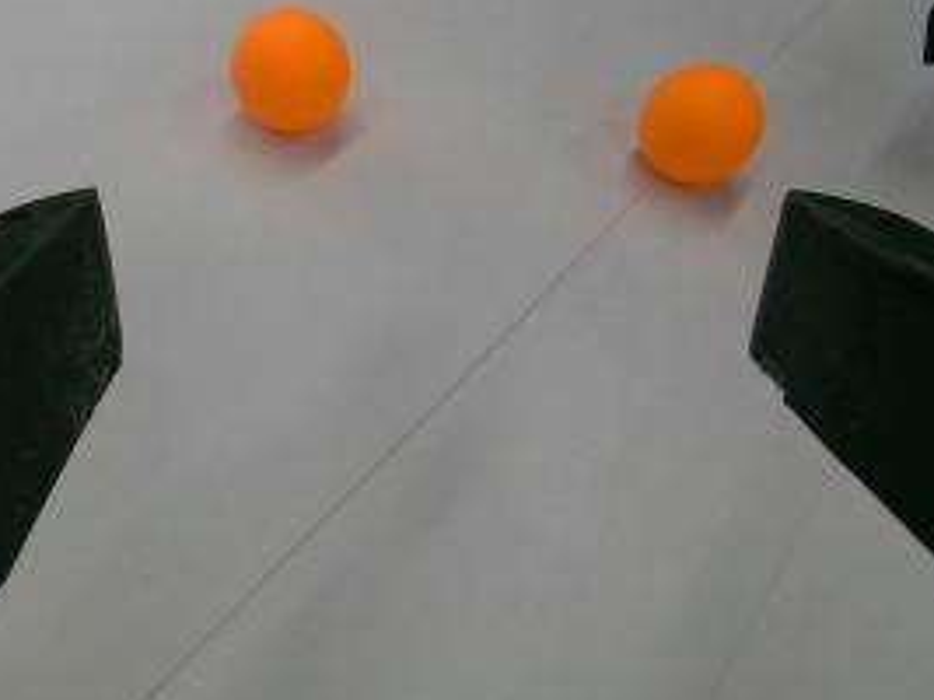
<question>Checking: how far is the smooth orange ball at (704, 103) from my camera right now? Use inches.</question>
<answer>10</answer>
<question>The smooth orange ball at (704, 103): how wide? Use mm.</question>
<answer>38</answer>
